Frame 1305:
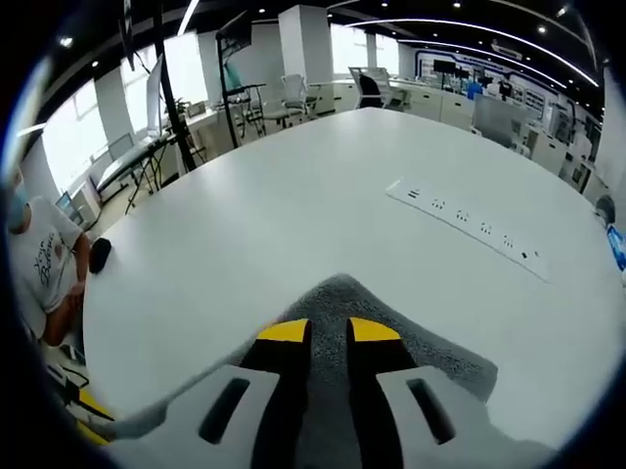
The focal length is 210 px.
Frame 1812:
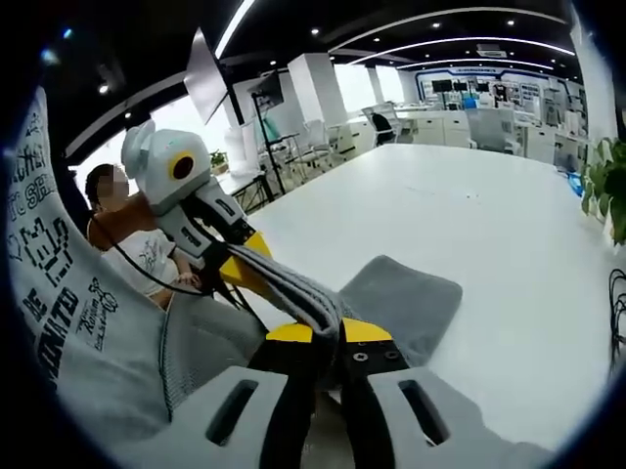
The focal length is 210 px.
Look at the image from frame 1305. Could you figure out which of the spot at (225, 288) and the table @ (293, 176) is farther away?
the table @ (293, 176)
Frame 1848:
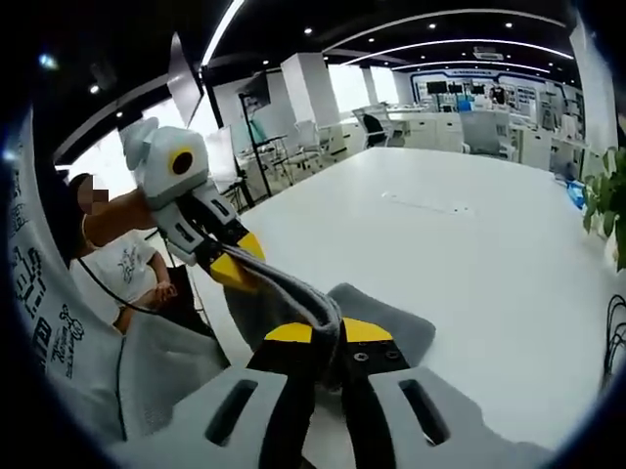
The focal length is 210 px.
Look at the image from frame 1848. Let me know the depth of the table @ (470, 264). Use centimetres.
31.4 cm
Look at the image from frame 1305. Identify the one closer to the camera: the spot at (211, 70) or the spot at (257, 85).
the spot at (257, 85)
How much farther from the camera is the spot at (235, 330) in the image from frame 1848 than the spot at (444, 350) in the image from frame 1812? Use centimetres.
11.6 cm
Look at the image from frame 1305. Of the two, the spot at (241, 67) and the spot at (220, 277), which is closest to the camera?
the spot at (220, 277)
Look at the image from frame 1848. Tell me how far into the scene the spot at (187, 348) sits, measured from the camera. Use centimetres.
24.4 cm
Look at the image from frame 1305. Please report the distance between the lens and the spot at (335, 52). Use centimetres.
342.2 cm
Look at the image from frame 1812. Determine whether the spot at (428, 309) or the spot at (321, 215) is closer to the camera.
the spot at (428, 309)
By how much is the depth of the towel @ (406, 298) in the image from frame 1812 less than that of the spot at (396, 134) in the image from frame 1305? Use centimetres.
21.8 cm
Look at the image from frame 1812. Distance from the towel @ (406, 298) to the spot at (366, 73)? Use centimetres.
675.7 cm
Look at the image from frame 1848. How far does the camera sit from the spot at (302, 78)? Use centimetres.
361.1 cm
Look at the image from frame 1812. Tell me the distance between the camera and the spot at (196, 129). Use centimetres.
349.2 cm
